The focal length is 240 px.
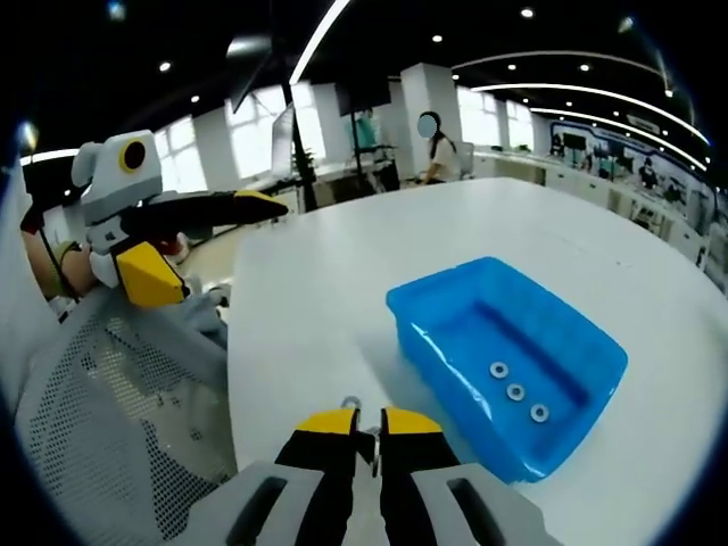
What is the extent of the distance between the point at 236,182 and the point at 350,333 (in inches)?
169.28

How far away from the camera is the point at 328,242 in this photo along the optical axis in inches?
17.20

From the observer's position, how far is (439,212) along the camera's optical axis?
1.683 feet

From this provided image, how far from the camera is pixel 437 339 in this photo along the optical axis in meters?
0.202

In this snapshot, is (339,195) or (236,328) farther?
(339,195)

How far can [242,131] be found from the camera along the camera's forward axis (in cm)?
299.0

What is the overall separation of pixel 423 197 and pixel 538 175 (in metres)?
3.387

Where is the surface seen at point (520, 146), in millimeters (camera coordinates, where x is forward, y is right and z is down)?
(3726, 3346, -3168)

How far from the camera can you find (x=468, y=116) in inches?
152.43

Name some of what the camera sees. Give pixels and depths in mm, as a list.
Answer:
- container [512, 377]: 156 mm
- washer [350, 400]: 169 mm

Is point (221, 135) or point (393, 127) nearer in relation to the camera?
point (221, 135)

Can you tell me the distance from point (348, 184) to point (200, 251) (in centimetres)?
266.9

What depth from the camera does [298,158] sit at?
0.751 meters

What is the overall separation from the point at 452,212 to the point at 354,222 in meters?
0.225

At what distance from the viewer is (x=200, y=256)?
301.5 cm

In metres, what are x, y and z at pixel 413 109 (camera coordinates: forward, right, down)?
(3.150, 0.786, -3.067)

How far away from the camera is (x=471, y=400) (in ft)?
0.359
